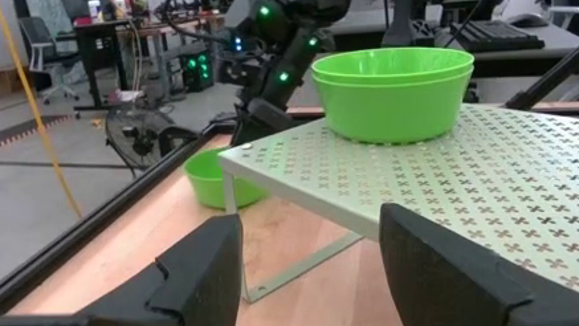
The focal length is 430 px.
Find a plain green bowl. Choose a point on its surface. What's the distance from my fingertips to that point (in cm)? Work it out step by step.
Where the fingertips would meet: at (306, 219), depth ~ 11.0 cm
Plain green bowl: at (379, 114), depth ~ 28.9 cm
Forward = object depth - fingertip depth = 28.9 - 11.0 = 17.9 cm
Right of the fingertips ~ 6.5 cm
Down from the fingertips ~ -3.9 cm
Distance = sqrt(forward**2 + right**2 + down**2) = sqrt(17.9**2 + 6.5**2 + (-3.9)**2) = 19.4 cm
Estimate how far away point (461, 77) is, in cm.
28.7
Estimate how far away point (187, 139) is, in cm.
74.7
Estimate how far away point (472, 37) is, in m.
1.004
